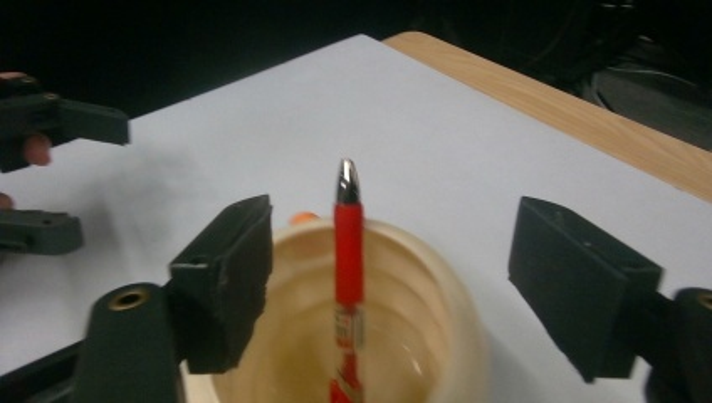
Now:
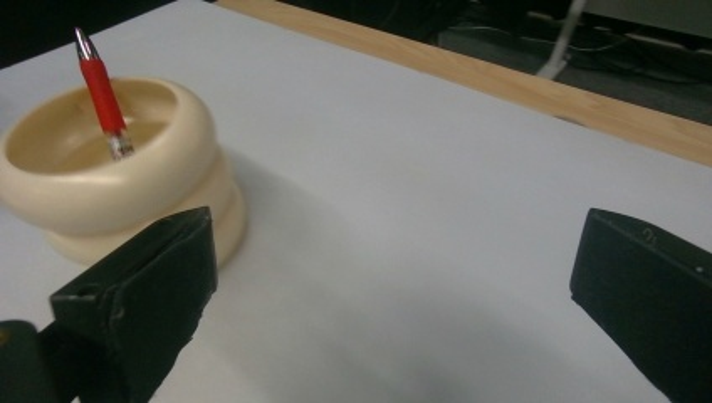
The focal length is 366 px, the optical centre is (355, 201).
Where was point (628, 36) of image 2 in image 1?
out of view
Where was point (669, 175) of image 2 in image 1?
out of view
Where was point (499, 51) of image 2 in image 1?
[673, 103]
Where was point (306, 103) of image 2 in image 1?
[511, 211]
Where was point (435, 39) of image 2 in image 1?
[589, 81]
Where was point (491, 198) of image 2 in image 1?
out of view
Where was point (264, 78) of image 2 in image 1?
[453, 160]
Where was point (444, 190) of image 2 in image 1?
out of view
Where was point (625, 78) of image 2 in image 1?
out of view
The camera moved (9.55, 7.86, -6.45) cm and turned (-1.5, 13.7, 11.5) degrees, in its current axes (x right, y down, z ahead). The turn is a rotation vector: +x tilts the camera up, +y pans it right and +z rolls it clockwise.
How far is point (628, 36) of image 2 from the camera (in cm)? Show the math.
Match in image 1: out of view, so can't triangulate
Depth ≈ 169.0 cm
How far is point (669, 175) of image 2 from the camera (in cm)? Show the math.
Match in image 1: out of view, so can't triangulate
Depth ≈ 28.0 cm
